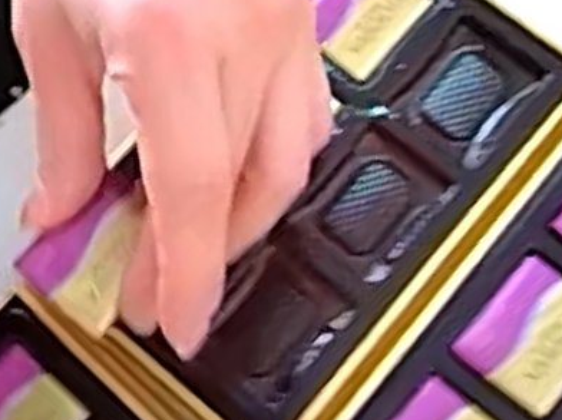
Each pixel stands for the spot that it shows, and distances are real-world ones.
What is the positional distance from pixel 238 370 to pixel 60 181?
3.27 inches

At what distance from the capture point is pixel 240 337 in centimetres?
33.7

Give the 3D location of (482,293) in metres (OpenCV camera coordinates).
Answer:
(0.061, 0.025, 0.340)

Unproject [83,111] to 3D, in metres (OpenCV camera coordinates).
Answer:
(-0.051, -0.026, 0.286)

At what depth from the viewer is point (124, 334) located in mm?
332

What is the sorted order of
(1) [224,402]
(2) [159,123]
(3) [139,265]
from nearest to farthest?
(2) [159,123] < (3) [139,265] < (1) [224,402]

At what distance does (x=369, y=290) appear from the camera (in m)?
0.342

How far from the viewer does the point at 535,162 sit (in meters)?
0.350

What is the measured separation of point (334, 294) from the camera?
342 millimetres

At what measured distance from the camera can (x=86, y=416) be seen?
1.085 feet

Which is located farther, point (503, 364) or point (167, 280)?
point (503, 364)

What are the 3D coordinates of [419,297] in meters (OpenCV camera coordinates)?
(0.042, 0.027, 0.341)

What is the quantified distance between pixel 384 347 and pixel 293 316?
29mm

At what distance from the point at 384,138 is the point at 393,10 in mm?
44

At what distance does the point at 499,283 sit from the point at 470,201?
27 millimetres

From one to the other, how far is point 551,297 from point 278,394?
8.7 centimetres

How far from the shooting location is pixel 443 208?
346mm

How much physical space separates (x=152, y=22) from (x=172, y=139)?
0.088 ft

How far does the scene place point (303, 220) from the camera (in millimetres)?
349

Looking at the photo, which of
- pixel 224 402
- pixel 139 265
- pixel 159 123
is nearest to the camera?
pixel 159 123

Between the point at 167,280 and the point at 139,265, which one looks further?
the point at 139,265

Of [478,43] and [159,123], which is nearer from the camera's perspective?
[159,123]

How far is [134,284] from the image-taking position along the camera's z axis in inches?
11.60
